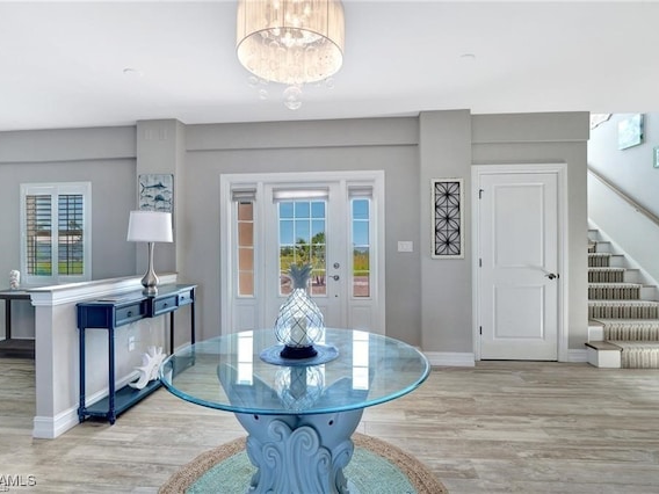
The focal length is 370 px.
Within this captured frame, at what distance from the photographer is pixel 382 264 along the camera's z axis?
4.04 m

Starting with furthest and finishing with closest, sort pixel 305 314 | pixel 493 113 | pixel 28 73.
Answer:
pixel 493 113 > pixel 28 73 > pixel 305 314

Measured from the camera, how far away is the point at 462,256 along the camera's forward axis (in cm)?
383

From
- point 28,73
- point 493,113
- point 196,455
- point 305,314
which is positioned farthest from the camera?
point 493,113

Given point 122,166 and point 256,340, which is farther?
point 122,166

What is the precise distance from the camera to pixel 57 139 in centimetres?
436

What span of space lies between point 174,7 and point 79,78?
1461 millimetres

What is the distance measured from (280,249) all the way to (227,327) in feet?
3.50

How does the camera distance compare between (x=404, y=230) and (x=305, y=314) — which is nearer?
(x=305, y=314)

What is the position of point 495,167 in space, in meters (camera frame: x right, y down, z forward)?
(1.77, -0.84, 3.94)

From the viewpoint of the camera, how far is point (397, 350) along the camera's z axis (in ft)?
6.58

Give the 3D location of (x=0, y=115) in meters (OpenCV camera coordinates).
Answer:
(-3.48, -1.39, 3.88)

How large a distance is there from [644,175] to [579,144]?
1.60 metres

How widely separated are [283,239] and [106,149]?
2.34 metres

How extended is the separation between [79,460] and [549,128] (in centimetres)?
483

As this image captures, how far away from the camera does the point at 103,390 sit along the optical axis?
114 inches

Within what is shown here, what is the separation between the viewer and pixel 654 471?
6.68 feet

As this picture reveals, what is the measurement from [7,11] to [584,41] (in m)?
3.67

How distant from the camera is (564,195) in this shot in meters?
3.89

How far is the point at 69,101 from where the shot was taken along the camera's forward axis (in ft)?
11.6

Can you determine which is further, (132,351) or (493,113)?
(493,113)

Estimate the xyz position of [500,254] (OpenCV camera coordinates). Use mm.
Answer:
(1828, 82, 3973)

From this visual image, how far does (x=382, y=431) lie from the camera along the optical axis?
96.0 inches
